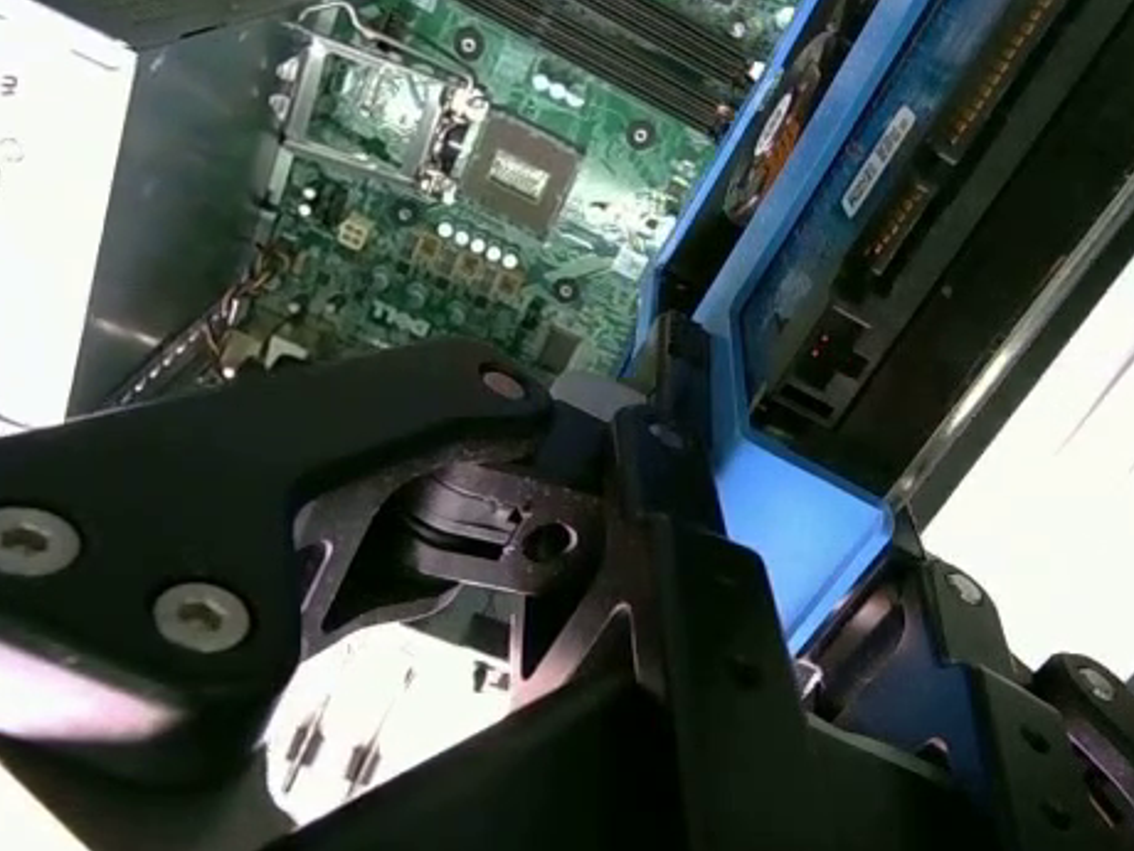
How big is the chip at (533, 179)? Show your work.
Actual size ≈ 4.0 cm
Edges: (476, 151), (566, 196)
Size in pixels = √((566 − 476)² + (196 − 151)²) = 101 px
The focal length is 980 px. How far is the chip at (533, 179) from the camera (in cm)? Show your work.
Distance = focal length × actual size ÷ size in pixels = 980 × 4.0 ÷ 101 = 38.8 cm
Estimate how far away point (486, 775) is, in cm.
7.2
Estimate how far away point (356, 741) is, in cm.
58.8
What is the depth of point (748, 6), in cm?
37.0
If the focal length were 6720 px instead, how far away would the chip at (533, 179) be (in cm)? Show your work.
Distance = focal length × actual size ÷ size in pixels = 6720 × 4.0 ÷ 101 = 266.1 cm
